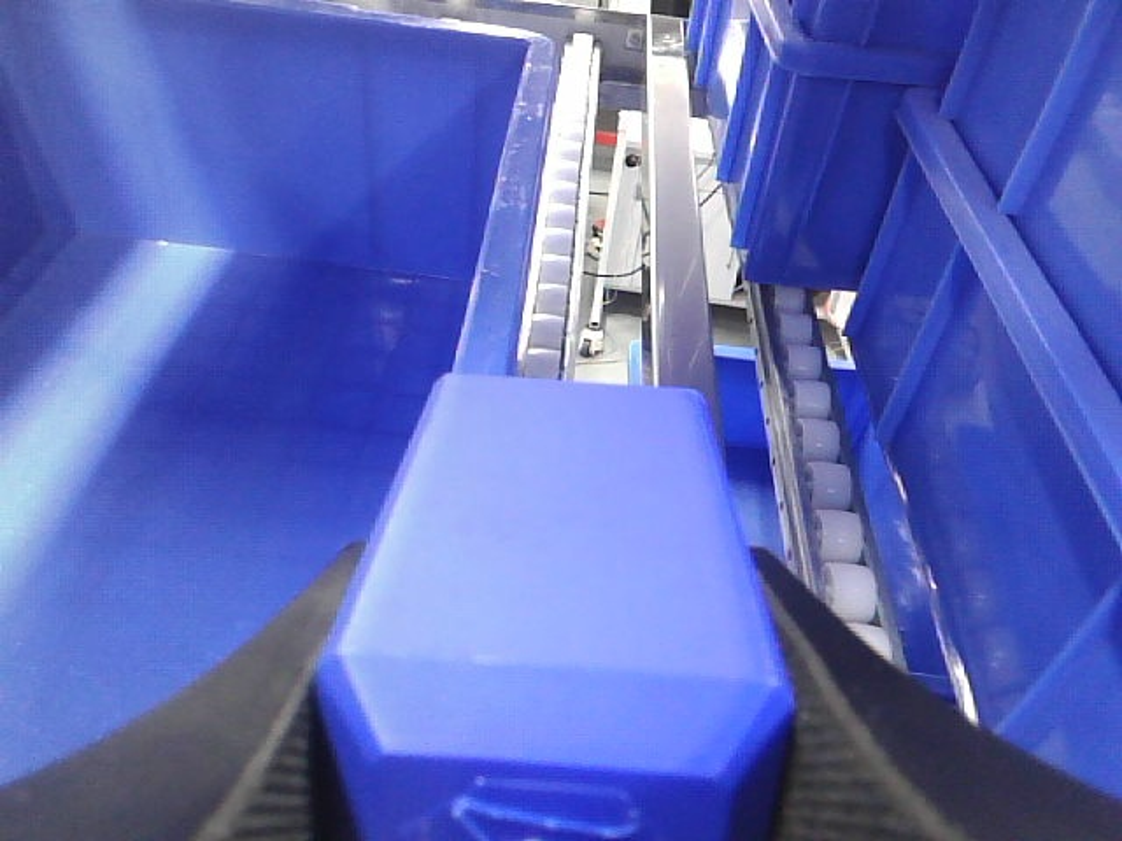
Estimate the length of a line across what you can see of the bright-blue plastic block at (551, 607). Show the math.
Physical size ≈ 4.1 cm
Endpoints: (346, 606), (765, 609)
Apparent size = √((765 - 346)² + (609 - 606)²) = 419 px
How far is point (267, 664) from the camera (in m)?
0.09
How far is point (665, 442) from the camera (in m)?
0.11
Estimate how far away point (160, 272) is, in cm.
56.4
